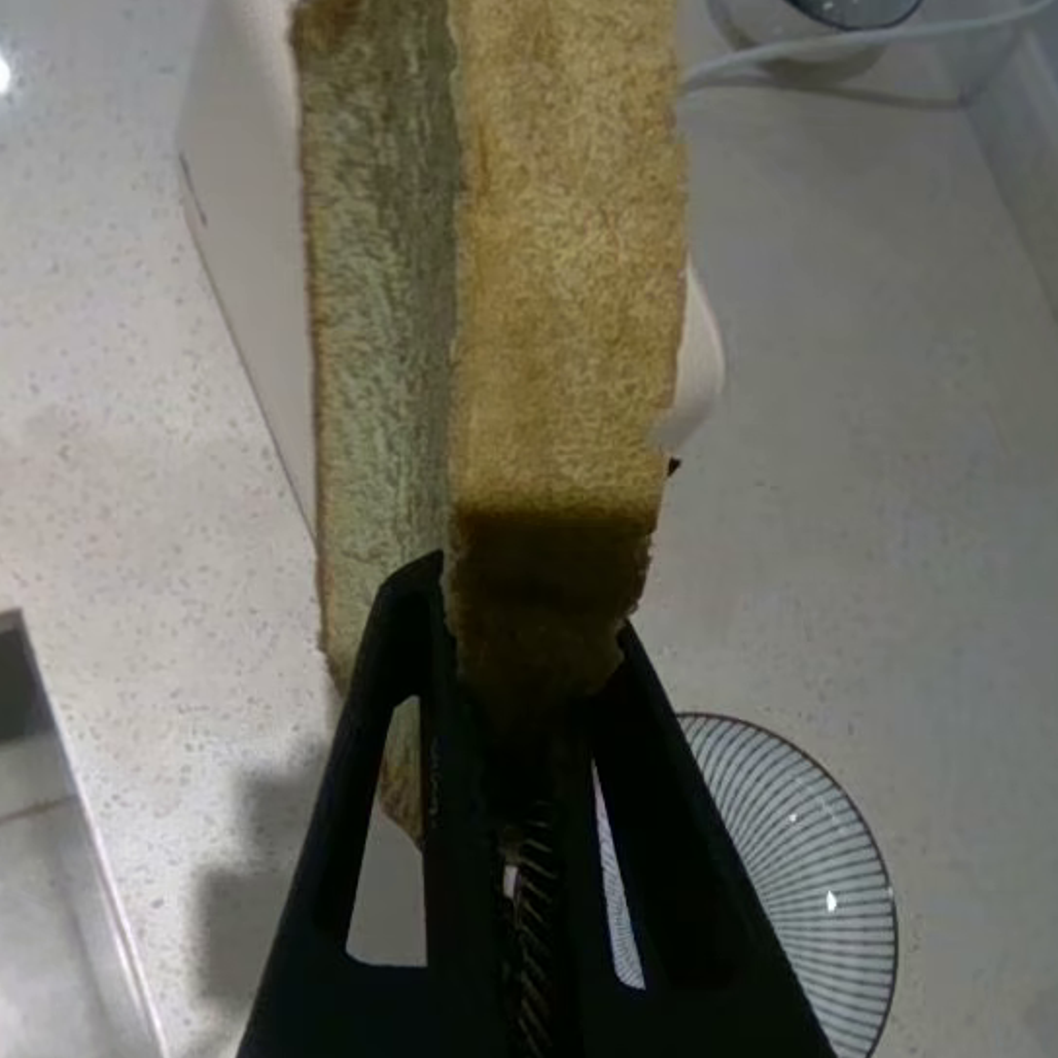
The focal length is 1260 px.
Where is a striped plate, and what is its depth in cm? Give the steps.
Pixel: (794, 819)
Edges: (743, 722), (886, 1013)
Size in the image = √((886 − 743)² + (1013 − 722)²) = 324 px
Real size ≈ 14.1 cm
Depth = focal length × real size / size in the image = 1260 × 14.1 / 324 = 54.8 cm
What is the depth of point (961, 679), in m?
0.63
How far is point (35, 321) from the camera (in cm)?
54.4
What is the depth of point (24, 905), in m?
1.33
